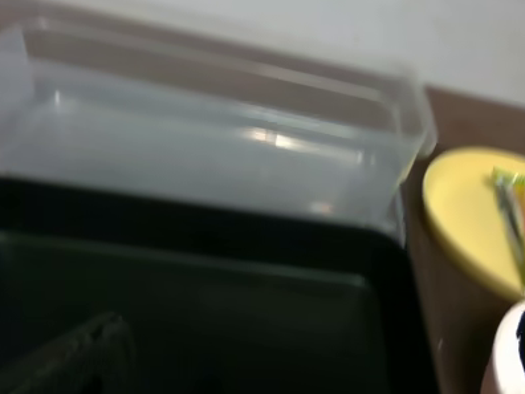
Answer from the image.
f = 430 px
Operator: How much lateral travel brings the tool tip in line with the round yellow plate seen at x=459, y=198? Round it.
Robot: Right by 12 cm.
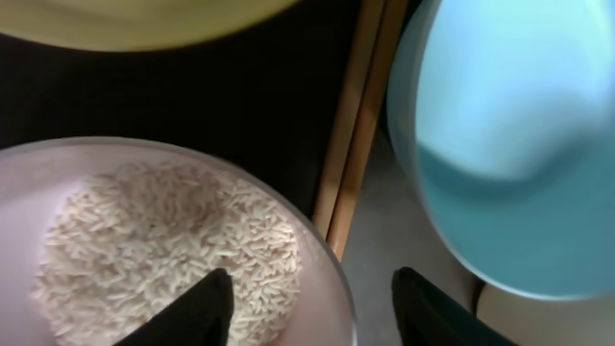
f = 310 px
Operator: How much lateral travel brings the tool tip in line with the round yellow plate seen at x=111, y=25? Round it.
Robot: Left by 6 cm.
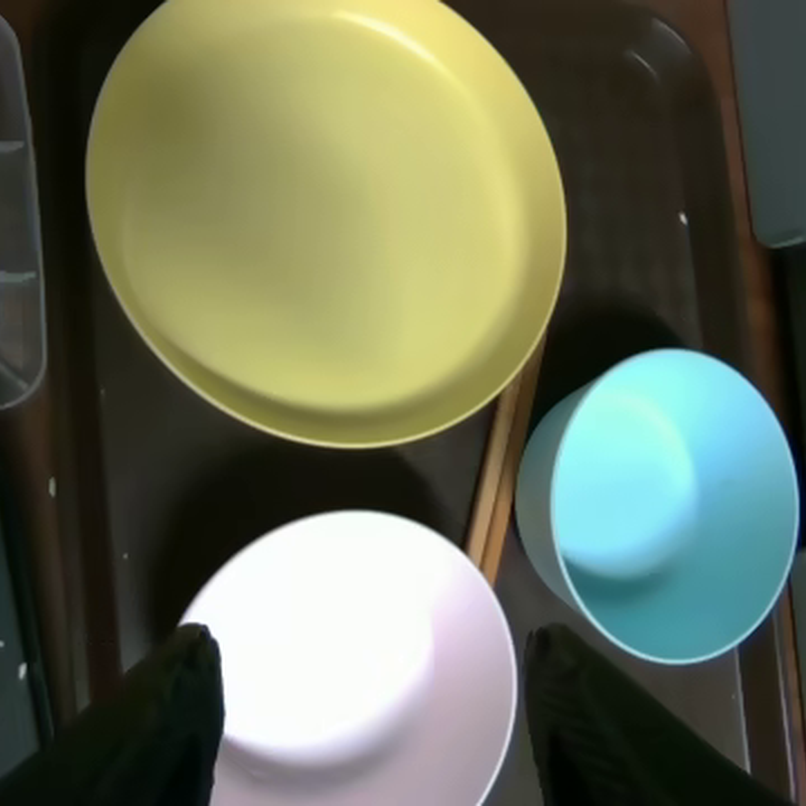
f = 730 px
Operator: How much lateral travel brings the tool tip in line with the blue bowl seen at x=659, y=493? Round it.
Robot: Right by 13 cm.
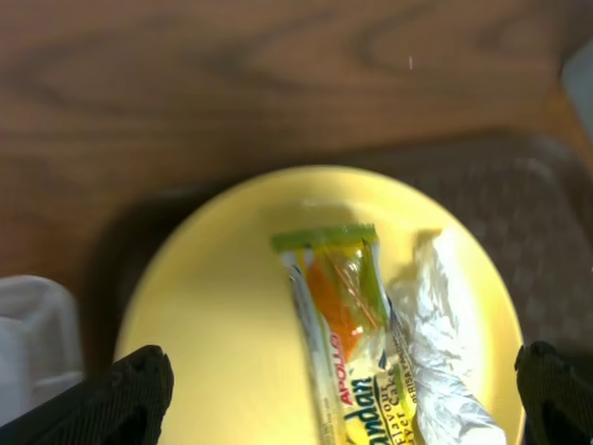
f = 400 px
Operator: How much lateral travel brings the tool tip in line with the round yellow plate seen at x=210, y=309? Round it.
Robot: Left by 6 cm.
